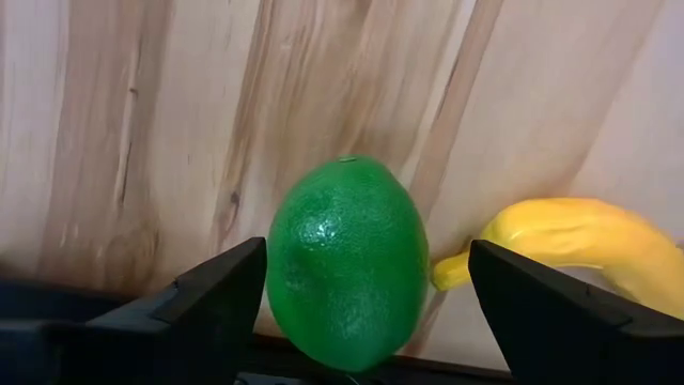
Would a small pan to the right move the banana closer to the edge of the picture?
no
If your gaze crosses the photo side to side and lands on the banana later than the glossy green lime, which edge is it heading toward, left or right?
right
